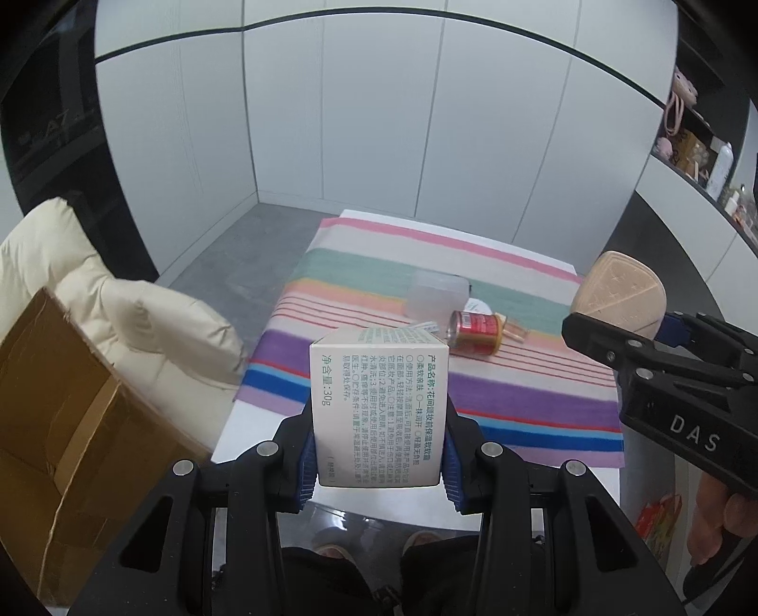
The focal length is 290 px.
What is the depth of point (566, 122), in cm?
71.9
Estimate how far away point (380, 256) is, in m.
0.511
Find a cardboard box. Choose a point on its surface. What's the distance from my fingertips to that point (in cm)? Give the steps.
Where the fingertips would meet: at (376, 395), depth ≈ 13.1 cm
Cardboard box: at (377, 381), depth ≈ 8.5 cm
Ahead = object depth − fingertip depth = 8.5 − 13.1 = -4.6 cm
Right of the fingertips ≈ 0.0 cm
Down from the fingertips ≈ -1.7 cm
Straight-line distance = √(ahead² + right² + down²) = √((-4.6)² + 0.0² + (-1.7)²) = 4.9 cm
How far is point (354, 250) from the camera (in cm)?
51.6
